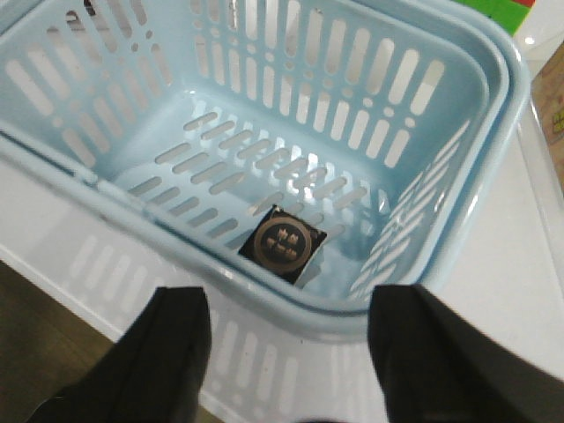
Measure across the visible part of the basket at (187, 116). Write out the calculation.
Real size: about 22.4 cm
Edges: (41, 167), (481, 167)
Size in the image = 481 - 41 = 440 px
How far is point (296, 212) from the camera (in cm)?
40.8
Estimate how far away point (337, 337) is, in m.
0.190
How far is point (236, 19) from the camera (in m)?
0.366
